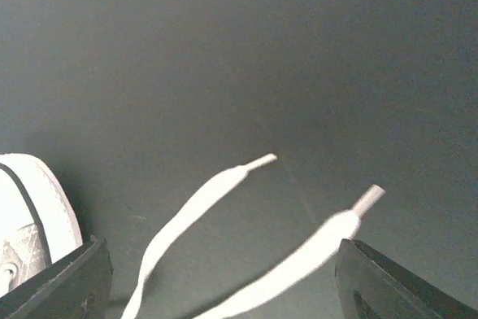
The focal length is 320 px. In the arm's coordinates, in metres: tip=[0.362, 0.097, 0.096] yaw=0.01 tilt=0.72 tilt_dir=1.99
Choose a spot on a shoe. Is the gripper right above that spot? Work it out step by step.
Shoe: at (19, 222)
Where the gripper would land: (276, 234)
Offset right in the picture ~ -0.150 m
Offset up in the picture ~ 0.005 m
Picture right, in the arm's axes = (cos(yaw), sin(yaw)) = (cos(0.01), sin(0.01)) = (1.000, 0.010)
Picture up, in the arm's axes = (-sin(yaw), cos(yaw)) = (-0.010, 1.000)
Move = offset right * picture right + offset up * picture up = -0.150 * (1.000, 0.010) + 0.005 * (-0.010, 1.000) = (-0.150, 0.004) m
Goal = tip + move = (0.362, 0.097) + (-0.150, 0.004) = (0.212, 0.101) m
Length of the move = sqrt((-0.150)**2 + 0.004**2) = 0.150 m
Lined up (within 0.02 m)? 0.150 >= 0.02, so no
